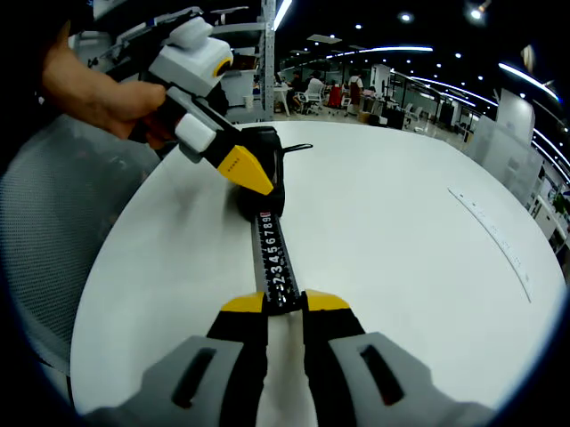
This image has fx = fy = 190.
the depth at the case at column 273, row 196? Roughly is fine. -> 7 inches
Guess how far the spot at pixel column 319, row 171 is from the lens. Roughly is fine. -> 11 inches
Which has the larger depth value, the spot at pixel column 355, row 97 or the spot at pixel column 384, row 294? -> the spot at pixel column 355, row 97
So how far away from us is the spot at pixel column 215, row 234 in this picture? Roughly is fine. -> 7 inches
